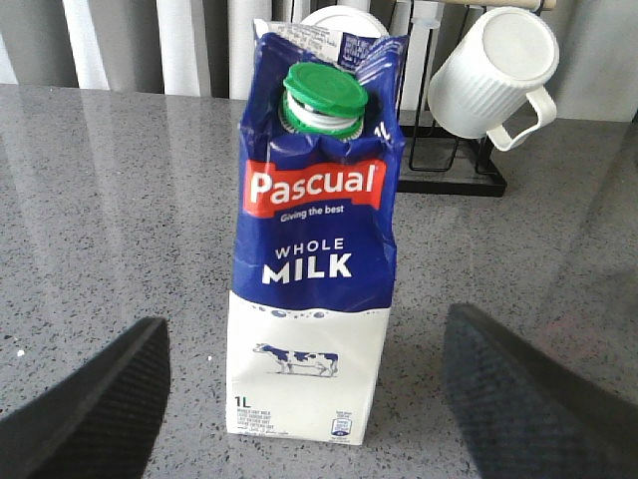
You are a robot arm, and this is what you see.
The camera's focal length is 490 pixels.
(1) Between the milk at (314, 250) and point (113, 63), which is further from where the shot was taken?
Solution: point (113, 63)
(2) quick q: point (572, 434) farther from cam than point (452, 233)?
Solution: no
(3) Let me check the distance from point (113, 63) to the milk at (314, 250).
Solution: about 53.3 cm
(4) Tell which is farther away: point (174, 38) or point (495, 342).
Solution: point (174, 38)
(5) Range to point (163, 448)?
Solution: about 25.8 cm
